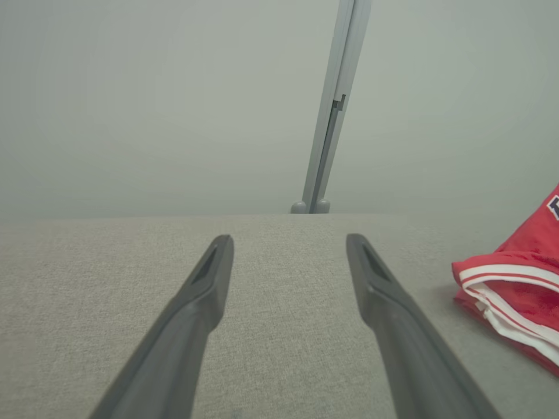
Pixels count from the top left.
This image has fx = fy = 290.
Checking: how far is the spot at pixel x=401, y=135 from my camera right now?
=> Judging by eye, the spot at pixel x=401, y=135 is 710 mm from the camera.
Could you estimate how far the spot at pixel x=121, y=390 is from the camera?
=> The spot at pixel x=121, y=390 appears at a camera distance of 54 mm.
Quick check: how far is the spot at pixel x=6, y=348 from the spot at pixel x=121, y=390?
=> Measured in 3D, the distance from the spot at pixel x=6, y=348 to the spot at pixel x=121, y=390 is 204 mm.
